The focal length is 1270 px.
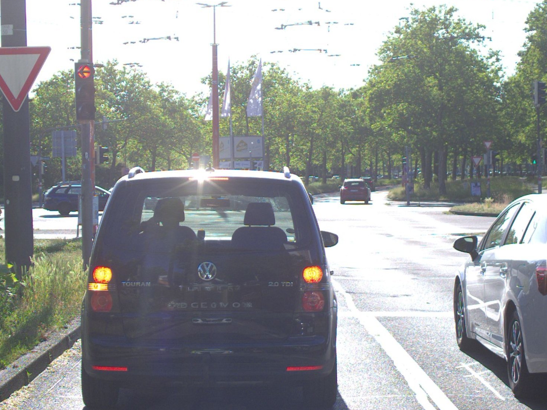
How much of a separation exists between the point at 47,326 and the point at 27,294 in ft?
5.42

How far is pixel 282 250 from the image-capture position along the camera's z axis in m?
9.67

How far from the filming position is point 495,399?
9.13 m

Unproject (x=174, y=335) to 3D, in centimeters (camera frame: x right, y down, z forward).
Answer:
(-62, 82, 798)

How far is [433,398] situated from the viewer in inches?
361

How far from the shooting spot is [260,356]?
26.1 ft

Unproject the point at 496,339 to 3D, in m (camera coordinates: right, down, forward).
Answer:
(1.83, 1.09, 10.48)

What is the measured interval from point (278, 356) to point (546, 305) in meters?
1.92

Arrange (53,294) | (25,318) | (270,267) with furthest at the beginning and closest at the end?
(53,294), (25,318), (270,267)

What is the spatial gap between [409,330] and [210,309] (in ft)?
18.8

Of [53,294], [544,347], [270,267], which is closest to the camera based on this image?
[270,267]

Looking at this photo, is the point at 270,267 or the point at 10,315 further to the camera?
the point at 10,315

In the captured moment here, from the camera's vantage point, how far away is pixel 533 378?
29.0 feet

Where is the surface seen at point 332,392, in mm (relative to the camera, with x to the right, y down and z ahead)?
(385, 1211, 8266)

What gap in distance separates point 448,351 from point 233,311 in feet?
14.0

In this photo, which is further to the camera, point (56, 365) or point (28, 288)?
point (28, 288)

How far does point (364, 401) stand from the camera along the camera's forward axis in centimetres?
906

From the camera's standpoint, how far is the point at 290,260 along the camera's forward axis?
7935mm

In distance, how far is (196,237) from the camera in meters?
9.67

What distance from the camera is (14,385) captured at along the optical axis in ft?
29.2

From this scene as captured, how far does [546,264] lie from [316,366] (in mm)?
1812

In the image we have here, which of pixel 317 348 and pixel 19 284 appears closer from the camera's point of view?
pixel 317 348

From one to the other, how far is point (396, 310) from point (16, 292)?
16.3 ft
